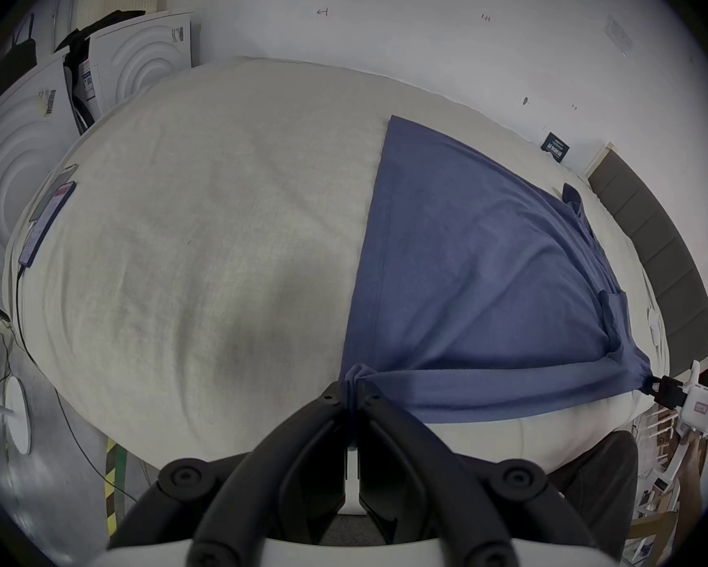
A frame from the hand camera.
Compare the surface at 380,416 with the surface at 325,141: which one is closer to the camera?
The surface at 380,416
How far does the surface at 439,213 lie from the point of view of this shot? I need it in centimeters.
25.8 cm
Tell me which of the surface at 216,225 and the surface at 335,177 sits nearer to the lens.
The surface at 216,225
Could you check which is nearer to the camera, the surface at 220,227 or the surface at 531,206?
The surface at 220,227
Please determine how far apart the surface at 439,213 and the surface at 531,206 are. I need it in centimeters.
22.6 cm
